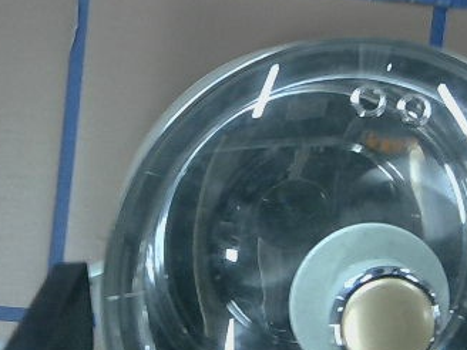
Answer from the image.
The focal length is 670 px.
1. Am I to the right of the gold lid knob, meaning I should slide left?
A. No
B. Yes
A
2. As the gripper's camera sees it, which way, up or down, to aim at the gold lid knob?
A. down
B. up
A
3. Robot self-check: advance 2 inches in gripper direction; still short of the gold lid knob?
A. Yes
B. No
A
